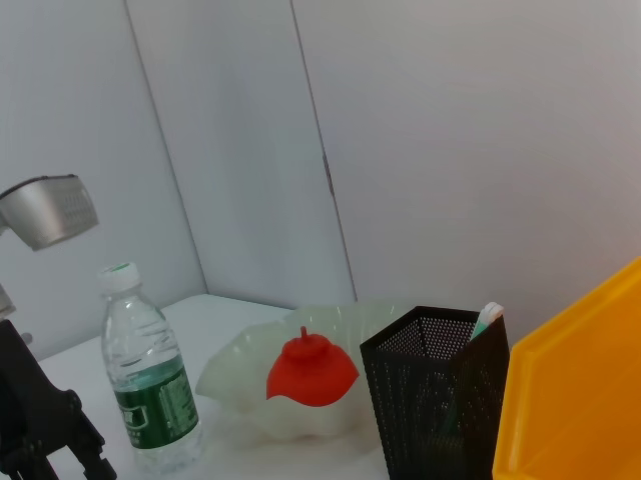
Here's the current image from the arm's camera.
Distance of the spot at pixel [115, 306] from the lens? Answer in a sentence.
Answer:
It's 49.4 cm away.
Distance of the spot at pixel [230, 99] from the lens? Answer in a sentence.
Answer:
It's 81.2 cm away.
Distance of the spot at pixel [432, 186] from the lens? Answer in a sentence.
Answer:
It's 59.5 cm away.
Distance of the spot at pixel [453, 208] from the lens? Answer in a sentence.
Answer:
It's 58.5 cm away.
Distance of the spot at pixel [75, 122] from the lens? Answer in a sentence.
Answer:
It's 91.0 cm away.
Distance of the spot at pixel [277, 55] from the lens? Answer in a sentence.
Answer:
It's 70.8 cm away.
